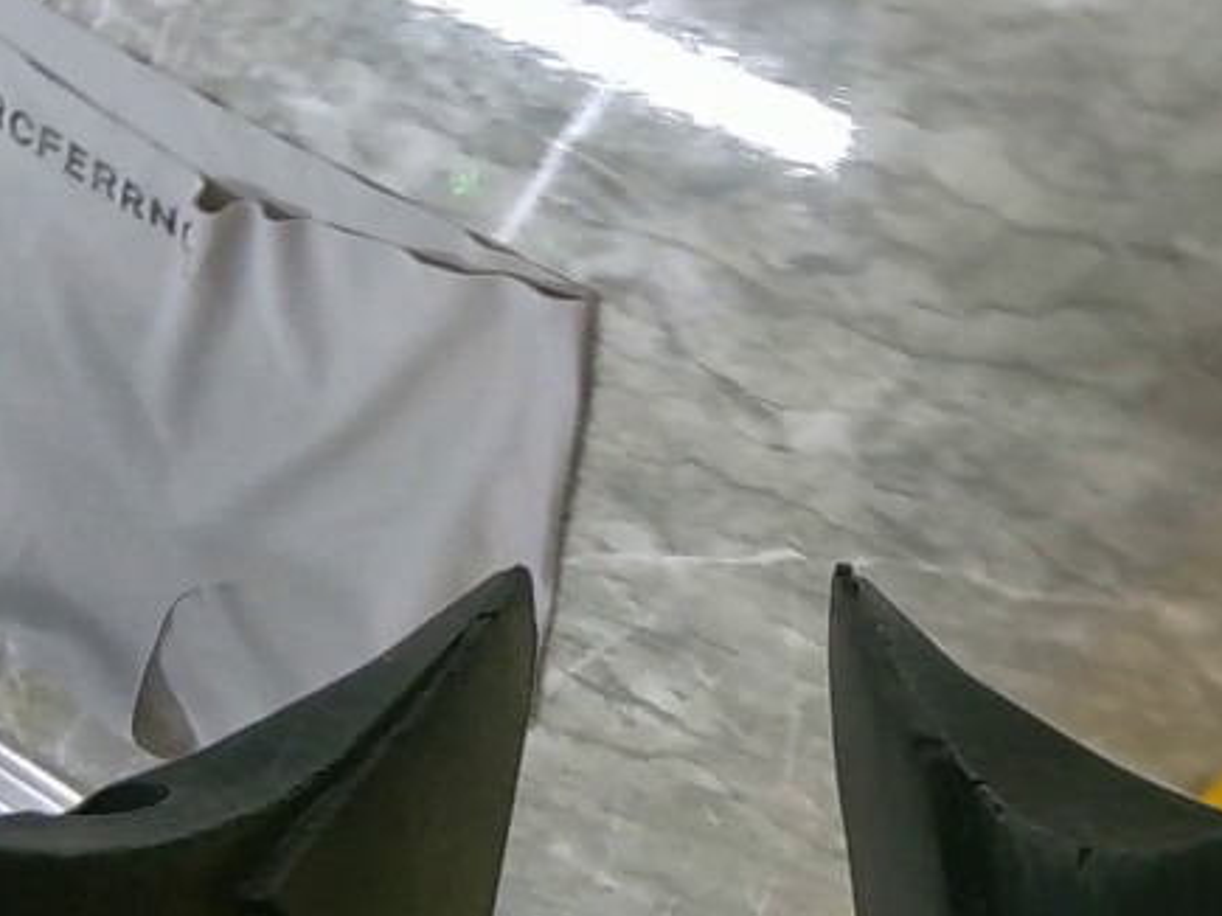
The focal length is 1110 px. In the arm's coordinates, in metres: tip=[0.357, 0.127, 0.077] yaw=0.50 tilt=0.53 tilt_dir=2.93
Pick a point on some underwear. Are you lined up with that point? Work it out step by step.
Underwear: pixel (184, 431)
Spot straight below the gripper: (834, 395)
Offset right in the image: about -0.171 m
Offset up in the image: about -0.047 m
Image right, in the arm's axes = (cos(yaw), sin(yaw)) = (cos(0.50), sin(0.50)) = (0.878, 0.479)
Image up, in the arm's axes = (-sin(yaw), cos(yaw)) = (-0.479, 0.878)
Move = offset right * image right + offset up * image up = -0.171 * (0.878, 0.479) + (-0.047) * (-0.479, 0.878) = (-0.128, -0.123) m
Goal = tip + move = (0.357, 0.127) + (-0.128, -0.123) = (0.229, 0.004) m
Distance to move = sqrt((-0.128)^2 + (-0.123)^2) = 0.178 m
Lined up (within 0.02 m)? 0.178 >= 0.02, so no
